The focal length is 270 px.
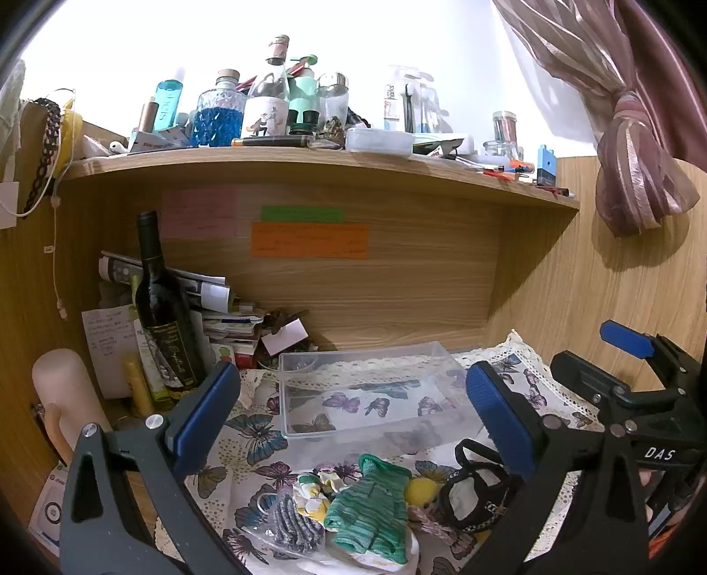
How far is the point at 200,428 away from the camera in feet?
0.23

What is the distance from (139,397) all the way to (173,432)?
364mm

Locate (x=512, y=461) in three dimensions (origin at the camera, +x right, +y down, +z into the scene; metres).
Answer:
(0.050, 0.055, 0.063)

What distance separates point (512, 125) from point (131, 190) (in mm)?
757

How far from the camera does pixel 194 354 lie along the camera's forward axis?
0.31 m

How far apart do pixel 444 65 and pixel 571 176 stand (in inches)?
14.57

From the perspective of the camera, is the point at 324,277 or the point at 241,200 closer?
the point at 241,200

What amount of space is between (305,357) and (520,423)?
35.5 cm

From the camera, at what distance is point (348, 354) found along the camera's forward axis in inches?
15.85

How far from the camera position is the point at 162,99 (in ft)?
0.79

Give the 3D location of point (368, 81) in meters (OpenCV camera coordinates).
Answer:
(0.030, -0.404, 0.425)

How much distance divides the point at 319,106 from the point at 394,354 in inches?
15.28

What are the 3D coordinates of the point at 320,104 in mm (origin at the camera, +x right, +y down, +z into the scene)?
(-46, -257, 319)

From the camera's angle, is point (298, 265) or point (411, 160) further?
point (298, 265)

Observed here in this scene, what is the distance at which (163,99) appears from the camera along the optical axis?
243mm

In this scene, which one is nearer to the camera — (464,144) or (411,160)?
(411,160)

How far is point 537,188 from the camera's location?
303 millimetres

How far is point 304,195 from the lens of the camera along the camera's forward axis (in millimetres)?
446

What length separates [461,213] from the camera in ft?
1.71

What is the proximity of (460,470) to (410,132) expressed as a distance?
1.691 feet

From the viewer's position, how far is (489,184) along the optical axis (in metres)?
0.28

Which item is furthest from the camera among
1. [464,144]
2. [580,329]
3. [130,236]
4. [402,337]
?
[402,337]

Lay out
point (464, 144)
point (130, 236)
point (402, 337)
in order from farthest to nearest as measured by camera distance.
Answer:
point (402, 337) > point (130, 236) > point (464, 144)
